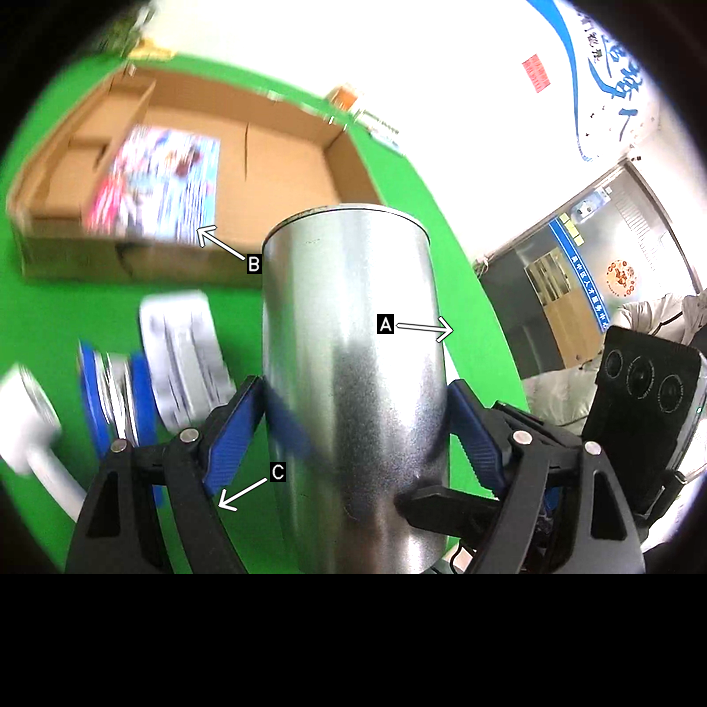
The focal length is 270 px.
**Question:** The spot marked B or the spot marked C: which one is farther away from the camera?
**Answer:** spot marked B

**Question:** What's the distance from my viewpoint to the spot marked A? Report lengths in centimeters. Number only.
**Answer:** 47.8

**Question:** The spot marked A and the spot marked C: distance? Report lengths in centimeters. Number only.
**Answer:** 44.6

